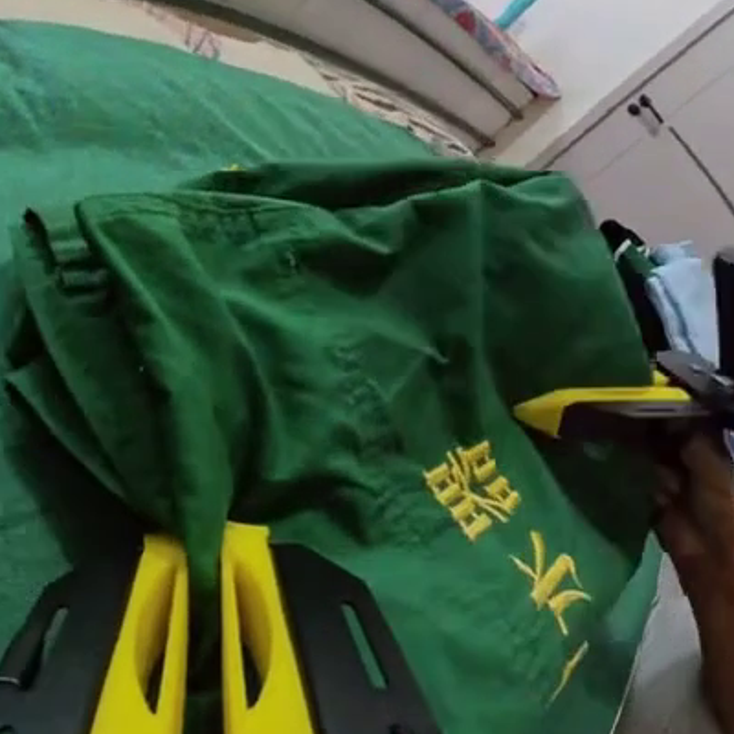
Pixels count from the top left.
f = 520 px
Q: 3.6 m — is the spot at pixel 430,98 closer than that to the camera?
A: yes
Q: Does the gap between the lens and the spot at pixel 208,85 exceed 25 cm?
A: yes
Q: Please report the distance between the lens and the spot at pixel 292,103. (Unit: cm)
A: Roughly 61.8 cm from the viewpoint.
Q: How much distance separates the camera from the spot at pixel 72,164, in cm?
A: I'd estimate 30.8 cm.
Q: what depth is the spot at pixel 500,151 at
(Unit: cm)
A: Around 275.9 cm.
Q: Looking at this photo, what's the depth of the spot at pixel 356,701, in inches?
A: The camera is 2.8 in from the spot at pixel 356,701.
